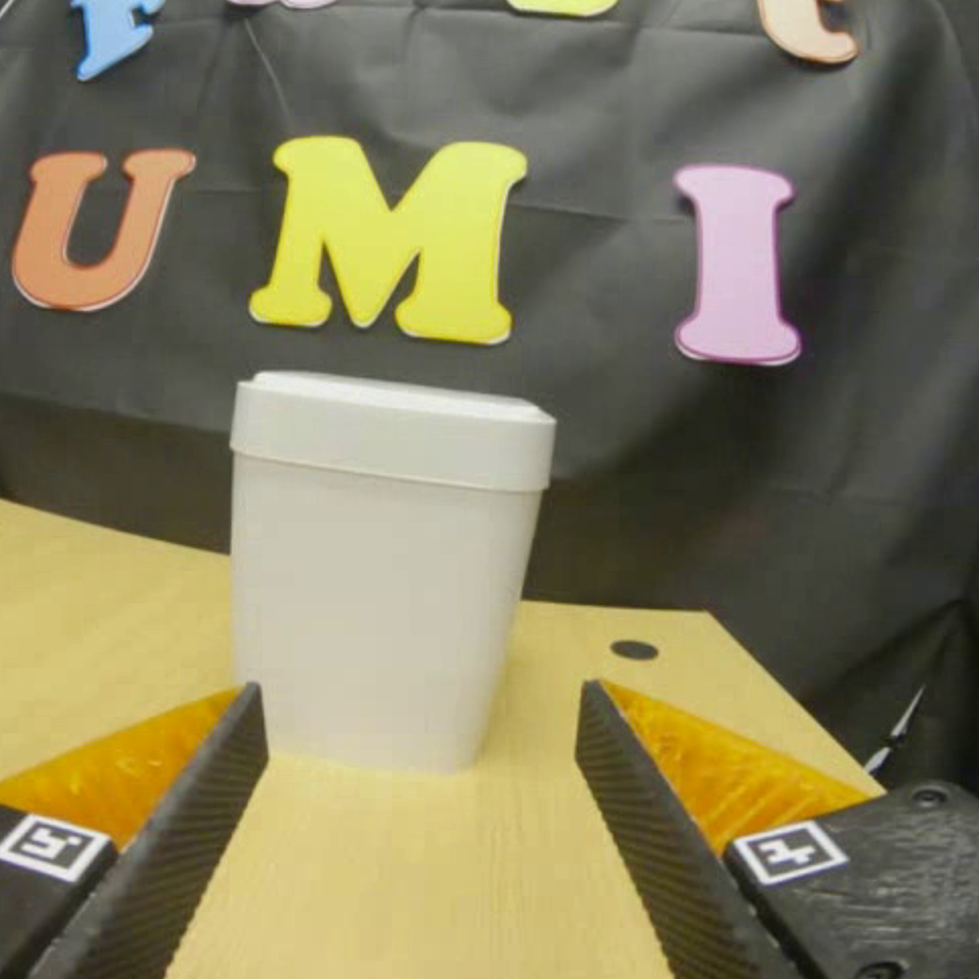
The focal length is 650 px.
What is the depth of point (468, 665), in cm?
39.4
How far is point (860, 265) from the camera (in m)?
0.716
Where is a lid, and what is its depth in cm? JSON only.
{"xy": [348, 425], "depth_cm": 37.4}
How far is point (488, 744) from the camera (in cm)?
45.4
